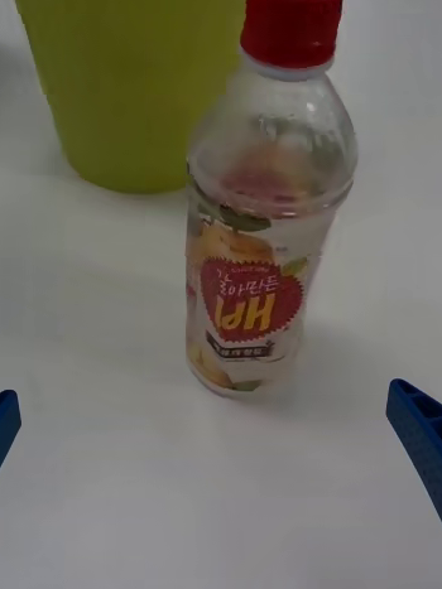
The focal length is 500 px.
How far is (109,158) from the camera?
1.215 ft

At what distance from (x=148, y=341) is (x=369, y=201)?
214 millimetres

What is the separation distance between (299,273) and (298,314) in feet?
0.107

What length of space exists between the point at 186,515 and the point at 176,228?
0.670 feet

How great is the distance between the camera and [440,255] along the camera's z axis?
361mm

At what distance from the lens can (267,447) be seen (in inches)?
10.39

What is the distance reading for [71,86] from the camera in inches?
12.78

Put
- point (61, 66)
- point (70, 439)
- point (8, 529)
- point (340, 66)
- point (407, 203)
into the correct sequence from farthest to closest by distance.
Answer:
1. point (340, 66)
2. point (407, 203)
3. point (61, 66)
4. point (70, 439)
5. point (8, 529)

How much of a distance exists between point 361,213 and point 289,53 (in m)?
0.252

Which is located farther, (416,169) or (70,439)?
(416,169)

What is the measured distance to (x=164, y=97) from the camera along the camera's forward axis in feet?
1.062

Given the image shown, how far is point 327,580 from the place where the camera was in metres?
0.224

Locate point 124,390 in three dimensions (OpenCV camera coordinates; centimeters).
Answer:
(-5.4, 5.3, 28.0)

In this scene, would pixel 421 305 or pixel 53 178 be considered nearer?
pixel 421 305

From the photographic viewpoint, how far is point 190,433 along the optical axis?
0.872 feet

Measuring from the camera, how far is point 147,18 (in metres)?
0.275

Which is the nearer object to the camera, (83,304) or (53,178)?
(83,304)

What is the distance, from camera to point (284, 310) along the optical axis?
0.228m

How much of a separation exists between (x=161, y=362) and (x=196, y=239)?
0.107m

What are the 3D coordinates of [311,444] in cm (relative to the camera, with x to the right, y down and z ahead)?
(4.7, 7.8, 26.7)

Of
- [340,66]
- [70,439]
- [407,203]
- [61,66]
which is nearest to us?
[70,439]

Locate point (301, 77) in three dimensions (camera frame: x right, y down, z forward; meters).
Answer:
(0.026, -0.071, 0.159)

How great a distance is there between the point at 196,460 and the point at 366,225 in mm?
222
